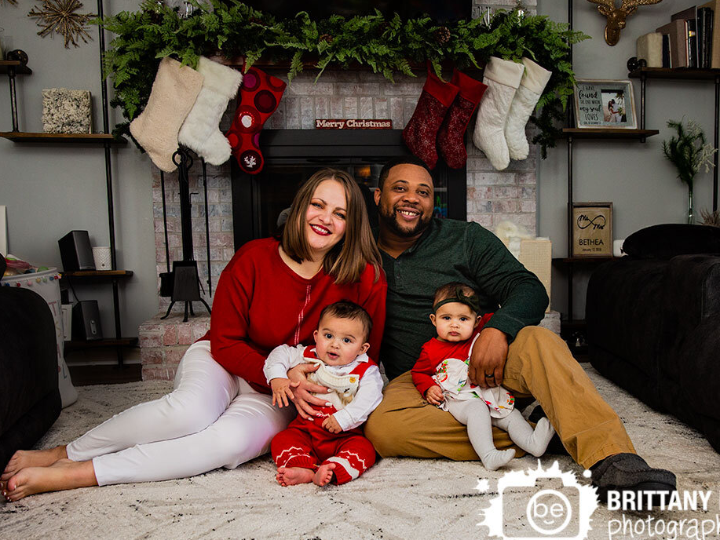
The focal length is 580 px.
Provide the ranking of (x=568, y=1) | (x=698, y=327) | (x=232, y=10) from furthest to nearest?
1. (x=568, y=1)
2. (x=232, y=10)
3. (x=698, y=327)

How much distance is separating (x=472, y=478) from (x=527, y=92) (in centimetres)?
205

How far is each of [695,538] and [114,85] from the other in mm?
2848

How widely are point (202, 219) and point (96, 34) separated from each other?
110cm

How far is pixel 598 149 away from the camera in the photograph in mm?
3310

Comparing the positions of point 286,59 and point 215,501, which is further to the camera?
point 286,59

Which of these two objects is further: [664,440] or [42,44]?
[42,44]

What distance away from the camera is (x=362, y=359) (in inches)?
61.3

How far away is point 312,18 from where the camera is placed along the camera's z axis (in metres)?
2.80

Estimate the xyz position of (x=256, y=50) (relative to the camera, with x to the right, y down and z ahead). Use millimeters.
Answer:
(-484, -1024, 2680)

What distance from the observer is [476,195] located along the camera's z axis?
308 cm

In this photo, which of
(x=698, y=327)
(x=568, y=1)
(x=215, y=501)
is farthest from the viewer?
(x=568, y=1)

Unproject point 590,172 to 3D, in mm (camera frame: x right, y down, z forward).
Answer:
(1312, -558, 3314)

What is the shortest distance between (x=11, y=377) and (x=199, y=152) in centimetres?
149

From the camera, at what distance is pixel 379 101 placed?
9.80 ft

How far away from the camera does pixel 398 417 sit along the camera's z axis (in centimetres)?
153

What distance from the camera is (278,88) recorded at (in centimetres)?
277

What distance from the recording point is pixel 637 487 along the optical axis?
116cm

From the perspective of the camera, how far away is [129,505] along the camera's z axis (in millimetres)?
1290

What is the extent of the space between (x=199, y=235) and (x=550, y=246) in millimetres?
1774

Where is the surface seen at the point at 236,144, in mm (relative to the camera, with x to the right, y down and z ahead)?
(-598, -607, 2784)

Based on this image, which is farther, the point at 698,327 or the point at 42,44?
the point at 42,44

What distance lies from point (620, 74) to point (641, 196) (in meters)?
0.70
